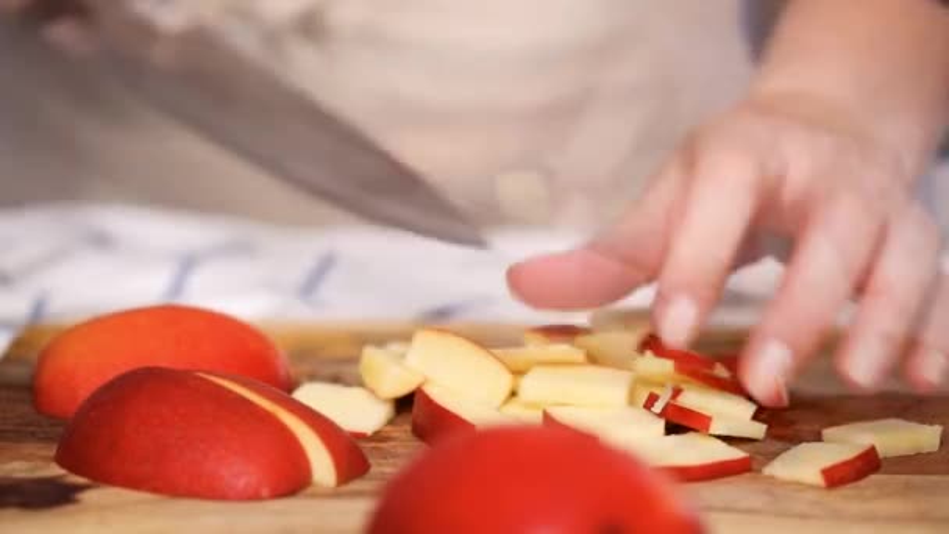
* **nearer of the surface at 89,420 and the surface at 347,121:** the surface at 89,420
* **depth of the apple half seen at 205,439:** 52.2 cm
* **the surface at 698,409 depth:** 58.0 cm
